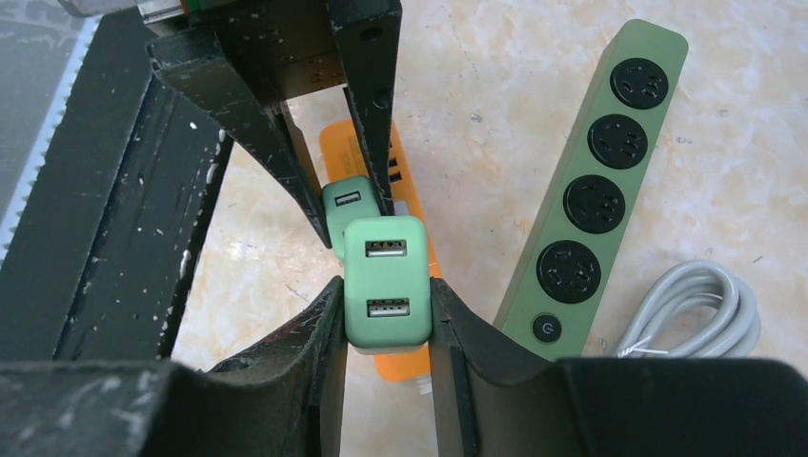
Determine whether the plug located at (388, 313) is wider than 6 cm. no
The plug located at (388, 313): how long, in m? Approximately 0.040 m.
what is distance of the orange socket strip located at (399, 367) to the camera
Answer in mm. The orange socket strip located at (399, 367) sits about 219 mm away.
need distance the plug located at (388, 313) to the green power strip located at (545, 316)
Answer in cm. 14.0 cm
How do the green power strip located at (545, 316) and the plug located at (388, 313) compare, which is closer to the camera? the plug
